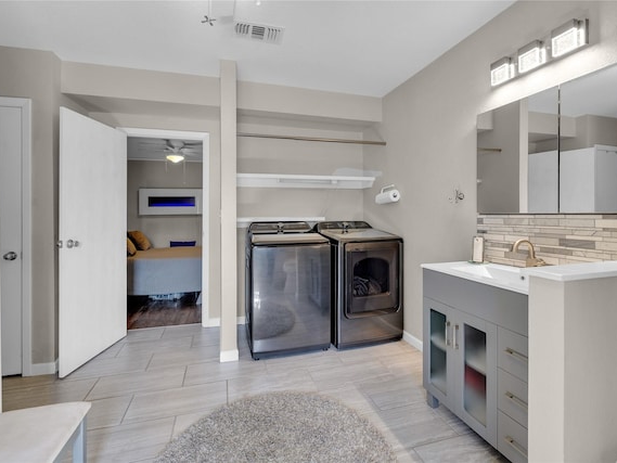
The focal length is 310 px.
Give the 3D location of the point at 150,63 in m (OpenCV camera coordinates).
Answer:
(-1.41, -1.49, 2.76)

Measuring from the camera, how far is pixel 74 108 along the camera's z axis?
2920mm

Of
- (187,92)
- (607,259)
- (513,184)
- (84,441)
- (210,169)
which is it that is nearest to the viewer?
(84,441)

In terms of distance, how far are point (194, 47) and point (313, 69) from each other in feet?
3.41

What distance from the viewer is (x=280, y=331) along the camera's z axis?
9.17 feet

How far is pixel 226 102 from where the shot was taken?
2.72m

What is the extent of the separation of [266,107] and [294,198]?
1058 millimetres

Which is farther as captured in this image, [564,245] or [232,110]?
[232,110]

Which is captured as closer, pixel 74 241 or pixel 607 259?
pixel 607 259

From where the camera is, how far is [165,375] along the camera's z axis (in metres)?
2.46

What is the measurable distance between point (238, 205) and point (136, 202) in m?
4.07

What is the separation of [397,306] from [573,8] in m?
2.45

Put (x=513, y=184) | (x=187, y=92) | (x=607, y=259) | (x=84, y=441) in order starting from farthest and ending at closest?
(x=187, y=92) > (x=513, y=184) > (x=607, y=259) > (x=84, y=441)

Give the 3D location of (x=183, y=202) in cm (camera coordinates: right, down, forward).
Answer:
(-270, -63, 674)

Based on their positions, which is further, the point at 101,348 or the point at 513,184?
the point at 101,348

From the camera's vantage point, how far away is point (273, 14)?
209 centimetres

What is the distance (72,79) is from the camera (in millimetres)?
2700

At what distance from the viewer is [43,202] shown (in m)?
2.52

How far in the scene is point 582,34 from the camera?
1609 mm

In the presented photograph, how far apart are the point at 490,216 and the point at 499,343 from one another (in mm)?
975

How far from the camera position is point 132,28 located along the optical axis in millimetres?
2241

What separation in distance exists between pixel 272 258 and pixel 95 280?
1.60 m

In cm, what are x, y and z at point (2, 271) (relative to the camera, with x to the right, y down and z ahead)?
(-240, 32, 242)
